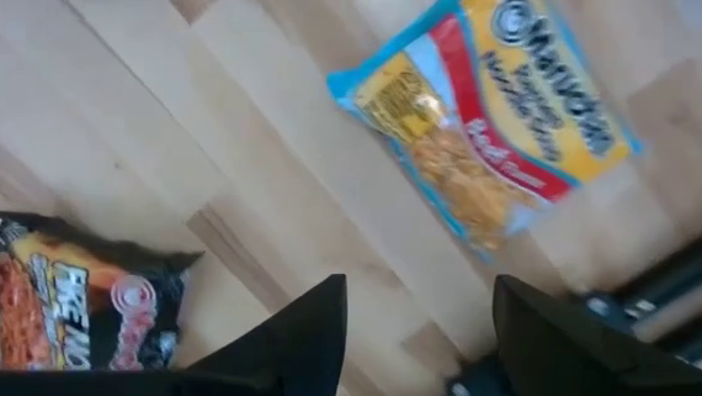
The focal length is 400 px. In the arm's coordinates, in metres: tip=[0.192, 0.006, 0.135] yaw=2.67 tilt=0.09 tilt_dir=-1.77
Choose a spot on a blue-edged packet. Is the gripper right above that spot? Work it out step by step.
Blue-edged packet: at (492, 117)
Spot straight below the gripper: (409, 191)
Offset right in the picture ≈ 0.041 m
Offset up in the picture ≈ 0.045 m
Picture right, in the arm's axes = (cos(yaw), sin(yaw)) = (cos(2.67), sin(2.67)) = (-0.891, 0.454)
Picture up, in the arm's axes = (-sin(yaw), cos(yaw)) = (-0.454, -0.891)
Move = offset right * picture right + offset up * picture up = 0.041 * (-0.891, 0.454) + 0.045 * (-0.454, -0.891) = (-0.057, -0.021) m
Target = tip + move = (0.192, 0.006) + (-0.057, -0.021) = (0.135, -0.015) m
Distance to move = sqrt((-0.057)^2 + (-0.021)^2) = 0.061 m
Lined up (within 0.02 m)? 0.061 >= 0.02, so no
